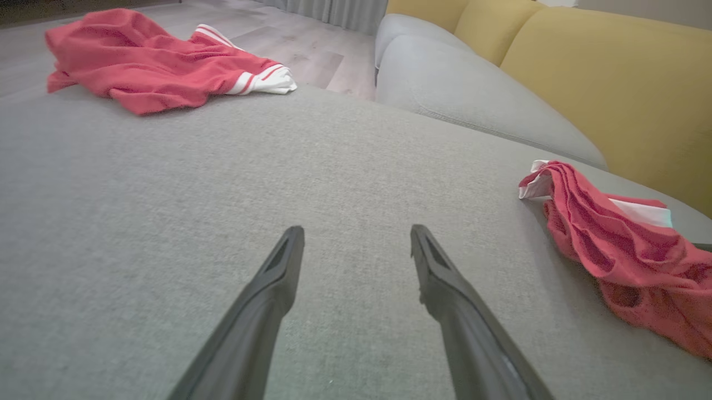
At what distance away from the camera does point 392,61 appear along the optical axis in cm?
106.6

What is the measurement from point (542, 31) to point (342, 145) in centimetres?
140.2

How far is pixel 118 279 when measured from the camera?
0.456 feet

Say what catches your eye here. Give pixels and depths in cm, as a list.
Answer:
- pale wooden floor [311, 50]: 201.5 cm

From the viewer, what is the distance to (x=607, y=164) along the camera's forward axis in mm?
670

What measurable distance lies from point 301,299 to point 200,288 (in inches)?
2.16

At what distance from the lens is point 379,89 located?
106.4 cm

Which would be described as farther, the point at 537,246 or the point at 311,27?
the point at 311,27

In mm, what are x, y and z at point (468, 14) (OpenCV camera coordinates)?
(893, -1586, 2114)

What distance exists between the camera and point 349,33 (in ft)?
9.740

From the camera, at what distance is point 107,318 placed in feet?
0.417

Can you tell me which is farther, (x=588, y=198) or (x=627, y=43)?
(x=627, y=43)

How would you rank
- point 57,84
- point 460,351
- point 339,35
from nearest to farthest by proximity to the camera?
point 460,351 → point 57,84 → point 339,35

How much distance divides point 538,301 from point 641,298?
6.8 centimetres

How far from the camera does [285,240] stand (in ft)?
0.309

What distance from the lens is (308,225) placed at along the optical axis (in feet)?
0.616

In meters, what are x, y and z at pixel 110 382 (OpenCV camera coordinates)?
(-0.109, 0.076, 0.114)
